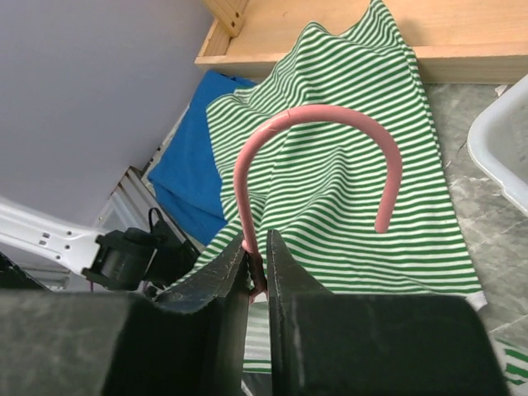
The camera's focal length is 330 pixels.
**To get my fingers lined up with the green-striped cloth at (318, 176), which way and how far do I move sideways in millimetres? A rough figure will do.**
Right by 69 millimetres.

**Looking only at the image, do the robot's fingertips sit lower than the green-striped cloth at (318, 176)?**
Yes.

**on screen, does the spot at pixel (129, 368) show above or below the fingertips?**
Below.

